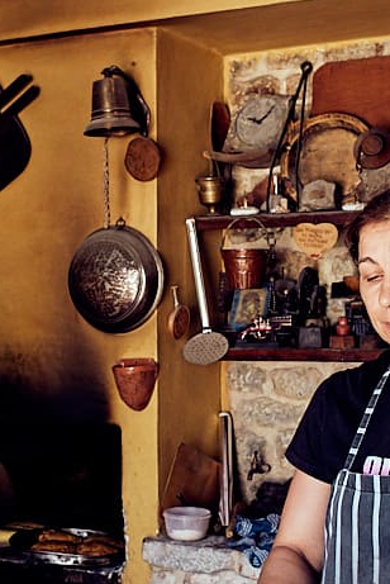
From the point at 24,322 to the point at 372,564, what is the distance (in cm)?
266

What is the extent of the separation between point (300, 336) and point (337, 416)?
196 centimetres

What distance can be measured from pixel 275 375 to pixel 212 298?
0.42 meters

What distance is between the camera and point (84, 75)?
456 centimetres

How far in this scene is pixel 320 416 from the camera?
2.45 m

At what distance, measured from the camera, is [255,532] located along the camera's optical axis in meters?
4.21

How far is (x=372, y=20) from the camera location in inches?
171

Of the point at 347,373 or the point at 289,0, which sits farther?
the point at 289,0

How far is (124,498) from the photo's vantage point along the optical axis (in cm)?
443

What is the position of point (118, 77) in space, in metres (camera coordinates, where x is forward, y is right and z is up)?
(4.30, -0.29, 0.79)

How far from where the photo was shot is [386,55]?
15.0 feet

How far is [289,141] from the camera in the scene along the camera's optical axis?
4.72m

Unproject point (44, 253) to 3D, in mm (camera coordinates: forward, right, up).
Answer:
(4658, -615, 155)

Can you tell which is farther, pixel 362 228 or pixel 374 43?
pixel 374 43

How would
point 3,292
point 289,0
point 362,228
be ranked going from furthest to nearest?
point 3,292, point 289,0, point 362,228

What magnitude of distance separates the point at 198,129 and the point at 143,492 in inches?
58.5

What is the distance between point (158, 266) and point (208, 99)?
2.73ft

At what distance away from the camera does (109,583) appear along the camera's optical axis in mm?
4385

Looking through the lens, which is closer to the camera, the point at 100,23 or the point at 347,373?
the point at 347,373

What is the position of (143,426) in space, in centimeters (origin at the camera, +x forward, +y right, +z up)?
(439, -20, -52)

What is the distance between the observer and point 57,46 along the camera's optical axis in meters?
4.63

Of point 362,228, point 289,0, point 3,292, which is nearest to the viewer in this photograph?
point 362,228

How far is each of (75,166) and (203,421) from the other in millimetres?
1159
